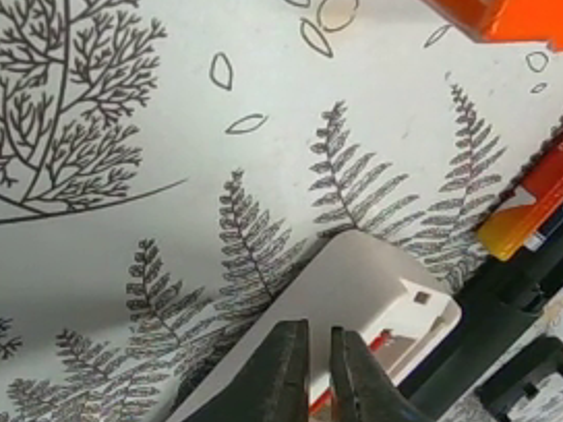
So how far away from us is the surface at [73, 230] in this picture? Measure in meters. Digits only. 0.118
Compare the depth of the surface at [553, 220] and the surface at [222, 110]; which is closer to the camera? surface at [222, 110]
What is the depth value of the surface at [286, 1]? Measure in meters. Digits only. 0.111
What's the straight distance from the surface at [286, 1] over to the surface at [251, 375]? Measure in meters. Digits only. 0.052
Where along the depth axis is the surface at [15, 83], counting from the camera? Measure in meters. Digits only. 0.096
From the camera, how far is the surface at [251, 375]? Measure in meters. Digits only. 0.114
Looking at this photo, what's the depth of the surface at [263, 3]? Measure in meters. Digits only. 0.108
